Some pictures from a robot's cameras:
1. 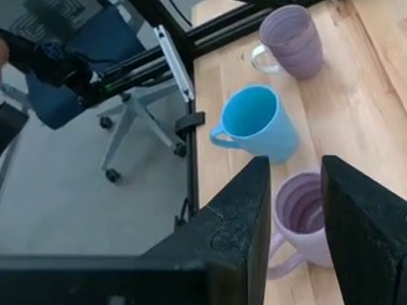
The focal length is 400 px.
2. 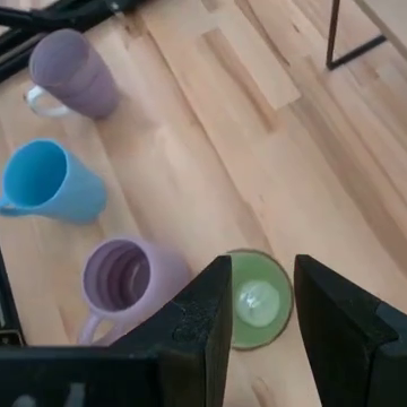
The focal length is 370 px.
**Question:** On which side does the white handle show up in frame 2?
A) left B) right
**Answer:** A

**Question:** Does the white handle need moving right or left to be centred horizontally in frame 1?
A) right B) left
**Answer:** B

